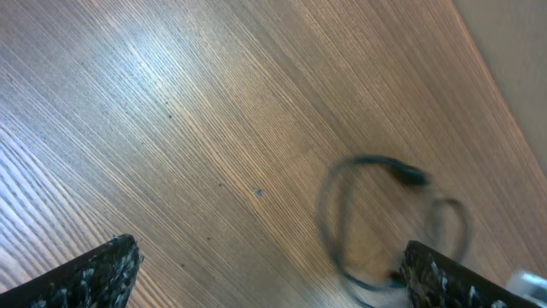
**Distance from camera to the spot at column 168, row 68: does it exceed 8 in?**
Yes.

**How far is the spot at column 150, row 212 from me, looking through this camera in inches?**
11.0

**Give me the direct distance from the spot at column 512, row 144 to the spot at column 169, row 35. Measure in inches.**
19.3

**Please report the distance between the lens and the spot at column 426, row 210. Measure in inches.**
14.6

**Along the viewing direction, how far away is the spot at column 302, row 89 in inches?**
12.6

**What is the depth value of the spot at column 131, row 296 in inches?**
10.9

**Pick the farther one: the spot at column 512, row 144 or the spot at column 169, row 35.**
spot at column 512, row 144

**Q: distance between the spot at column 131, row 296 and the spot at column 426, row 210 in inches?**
14.4

